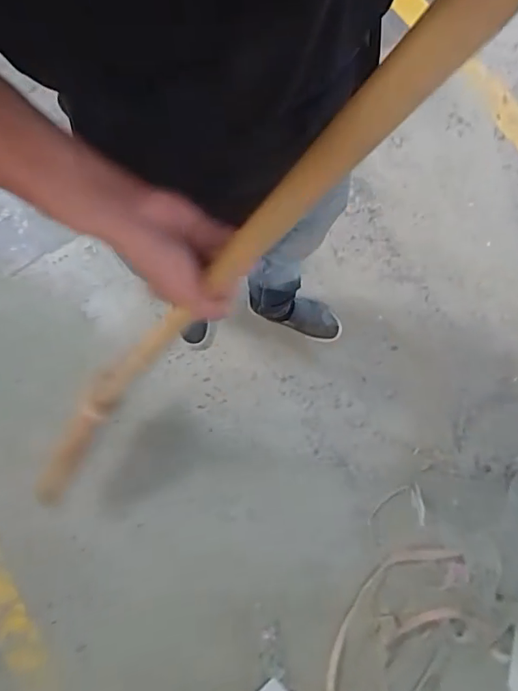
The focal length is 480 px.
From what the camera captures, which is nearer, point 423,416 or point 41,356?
point 423,416

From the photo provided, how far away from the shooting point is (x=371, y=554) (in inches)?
46.15

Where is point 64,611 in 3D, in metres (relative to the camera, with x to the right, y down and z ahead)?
(-0.456, 0.627, 1.180)

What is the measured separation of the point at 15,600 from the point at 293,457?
2.524 ft

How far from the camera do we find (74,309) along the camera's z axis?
4.370ft

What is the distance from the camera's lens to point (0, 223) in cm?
141.0

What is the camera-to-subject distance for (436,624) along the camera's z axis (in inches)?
43.92

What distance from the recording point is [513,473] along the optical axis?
1.145 meters

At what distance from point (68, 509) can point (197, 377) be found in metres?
0.454

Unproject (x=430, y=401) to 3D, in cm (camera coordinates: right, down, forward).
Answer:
(43.9, 14.1, 121.6)

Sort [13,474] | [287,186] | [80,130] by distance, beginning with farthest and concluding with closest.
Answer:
[13,474] → [80,130] → [287,186]

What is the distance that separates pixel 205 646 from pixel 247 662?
10.3cm

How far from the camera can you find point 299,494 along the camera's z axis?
4.029 feet

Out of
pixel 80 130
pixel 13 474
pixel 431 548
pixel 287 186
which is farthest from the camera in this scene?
pixel 13 474

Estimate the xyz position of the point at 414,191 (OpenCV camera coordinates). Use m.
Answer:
(0.438, -0.435, 1.323)

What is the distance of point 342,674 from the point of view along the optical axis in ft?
3.669

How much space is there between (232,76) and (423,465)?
1052 mm

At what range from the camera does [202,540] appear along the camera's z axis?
1217mm

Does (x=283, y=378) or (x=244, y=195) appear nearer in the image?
(x=244, y=195)

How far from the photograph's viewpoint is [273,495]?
123.2cm

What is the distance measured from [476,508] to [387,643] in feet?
1.221

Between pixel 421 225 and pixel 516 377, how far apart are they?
0.475m

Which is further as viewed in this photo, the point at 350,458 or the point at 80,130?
the point at 350,458
